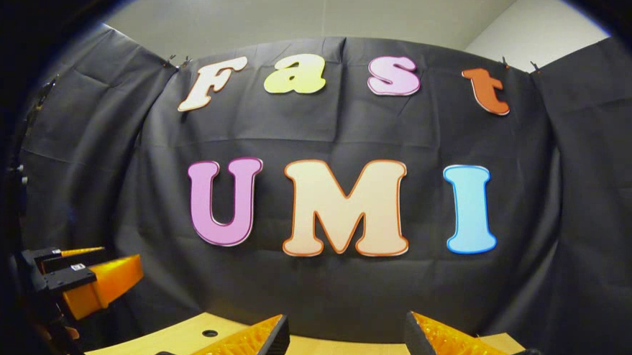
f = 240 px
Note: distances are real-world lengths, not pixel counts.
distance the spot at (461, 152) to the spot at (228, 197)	0.773 m
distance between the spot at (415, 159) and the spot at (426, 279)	0.415 m
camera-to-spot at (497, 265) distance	0.488 m
